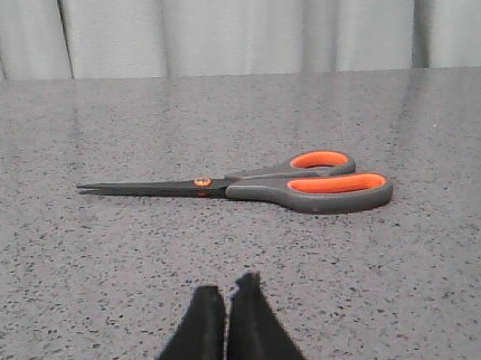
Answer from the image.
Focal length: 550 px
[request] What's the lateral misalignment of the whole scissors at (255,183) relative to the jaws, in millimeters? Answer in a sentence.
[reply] To line the gripper up with the whole scissors at (255,183), it needs to move 21 millimeters to the right.
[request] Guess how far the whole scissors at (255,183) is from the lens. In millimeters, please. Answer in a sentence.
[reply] The whole scissors at (255,183) appear at a camera distance of 351 millimeters.
